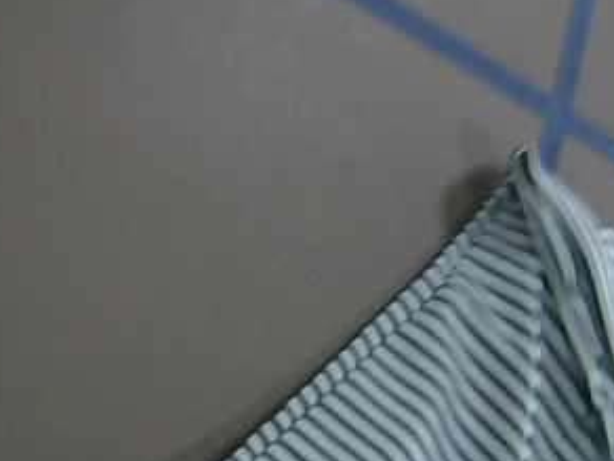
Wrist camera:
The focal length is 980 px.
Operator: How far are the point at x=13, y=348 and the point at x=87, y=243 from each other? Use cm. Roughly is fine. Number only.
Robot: 3
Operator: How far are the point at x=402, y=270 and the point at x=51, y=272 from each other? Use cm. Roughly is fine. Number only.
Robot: 12
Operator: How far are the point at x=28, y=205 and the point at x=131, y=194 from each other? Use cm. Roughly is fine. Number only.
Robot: 3
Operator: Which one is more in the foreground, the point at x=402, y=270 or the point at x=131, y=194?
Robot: point at x=131, y=194
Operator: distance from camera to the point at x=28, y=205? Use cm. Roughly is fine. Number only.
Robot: 24
